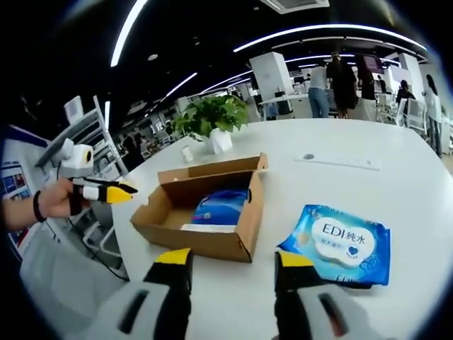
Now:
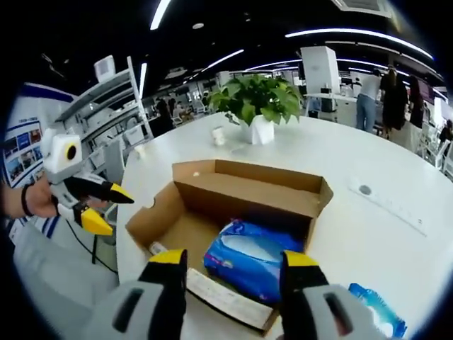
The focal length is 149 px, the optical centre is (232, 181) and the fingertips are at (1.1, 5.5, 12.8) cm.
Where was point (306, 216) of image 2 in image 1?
[248, 171]
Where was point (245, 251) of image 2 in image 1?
[216, 203]
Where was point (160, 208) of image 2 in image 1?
[154, 205]
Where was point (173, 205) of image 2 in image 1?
[163, 202]
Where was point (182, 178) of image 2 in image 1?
[166, 181]
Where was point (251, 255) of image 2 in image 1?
[220, 203]
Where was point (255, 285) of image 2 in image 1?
[228, 221]
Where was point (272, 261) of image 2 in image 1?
[235, 202]
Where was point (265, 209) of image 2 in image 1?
[224, 179]
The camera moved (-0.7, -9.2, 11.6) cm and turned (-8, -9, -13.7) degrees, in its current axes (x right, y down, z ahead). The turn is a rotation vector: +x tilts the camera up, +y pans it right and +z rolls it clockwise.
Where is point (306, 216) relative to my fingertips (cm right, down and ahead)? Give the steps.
Same point in image 1: (248, 171)
Lens distortion: large, but it mostly cancels out here
Corrected for the turn = (248, 171) rotated by (8, 9, 13.7) degrees = (277, 156)
Parallax in y = 156 - 216 = -60 px
Pixels from centre = 156 - 181 = -25 px
Depth = (focal length × move down - pixels from centre × move ahead) / parallax = (149 × (-9.2) - (-25) × 11.6) / (-60) = (-1370.8 - (-290)) / (-60) = -1080.8 / (-60) = 18.0 cm
Right of the camera ≈ 10.0 cm
Down from the camera ≈ 4.7 cm
From the fingertips = (right, down, depth) - fingertips = (10.0, 4.7, 18.0) - (1.1, 5.5, 12.8) = (8.9, -0.8, 5.2) cm
Between the fingers? no
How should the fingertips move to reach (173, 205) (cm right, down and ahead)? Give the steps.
Same point in image 1: (163, 202)
Lens distortion: small
Corrected for the turn = (163, 202) rotated by (8, 9, 13.7) degrees = (189, 167)
Parallax in y = 167 - 205 = -38 px
Pixels from centre = 167 - 181 = -14 px
Depth = (focal length × move down - pixels from centre × move ahead) / parallax = (149 × (-9.2) - (-14) × 11.6) / (-38) = (-1370.8 - (-162.4)) / (-38) = -1208.4 / (-38) = 31.8 cm
Right of the camera ≈ -13.3 cm
Down from the camera ≈ 5.3 cm
From the fingertips = (right, down, depth) - fingertips = (-13.3, 5.3, 31.8) - (1.1, 5.5, 12.8) = (-14.4, -0.2, 19.0) cm
Between the fingers? no
